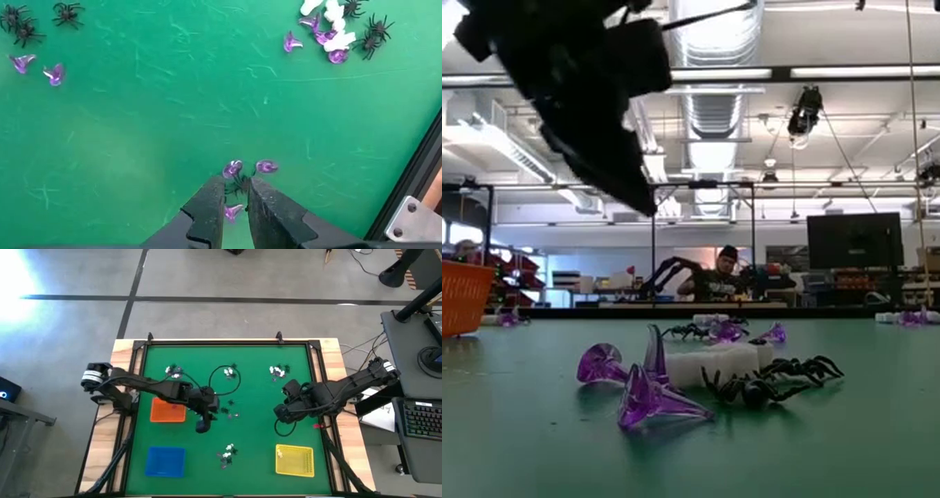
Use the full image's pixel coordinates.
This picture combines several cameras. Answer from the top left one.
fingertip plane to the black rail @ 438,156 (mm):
175
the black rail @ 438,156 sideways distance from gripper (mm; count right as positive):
238
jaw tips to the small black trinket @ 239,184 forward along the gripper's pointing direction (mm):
157
